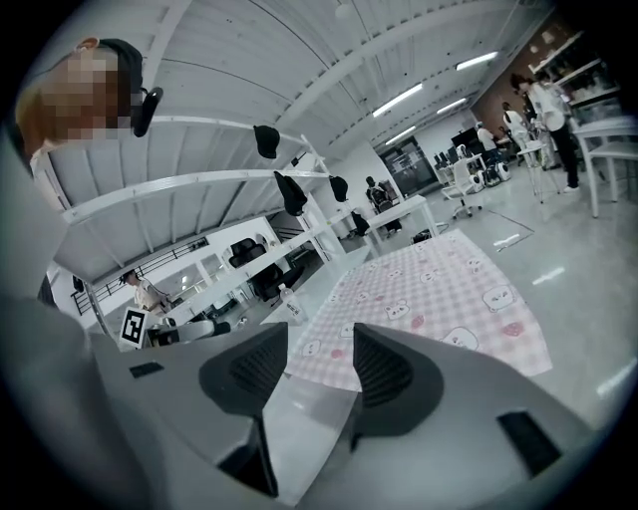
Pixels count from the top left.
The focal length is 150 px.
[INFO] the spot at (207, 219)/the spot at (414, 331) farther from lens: the spot at (207, 219)
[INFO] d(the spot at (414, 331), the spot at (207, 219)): 118.9 cm
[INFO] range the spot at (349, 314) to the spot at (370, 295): 12.2 cm
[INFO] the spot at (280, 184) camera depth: 76.9 cm
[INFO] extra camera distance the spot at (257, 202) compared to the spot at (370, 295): 48.8 cm
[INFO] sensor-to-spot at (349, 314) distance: 57.4 cm
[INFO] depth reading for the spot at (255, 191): 90.4 cm
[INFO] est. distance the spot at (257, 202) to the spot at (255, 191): 20.4 cm
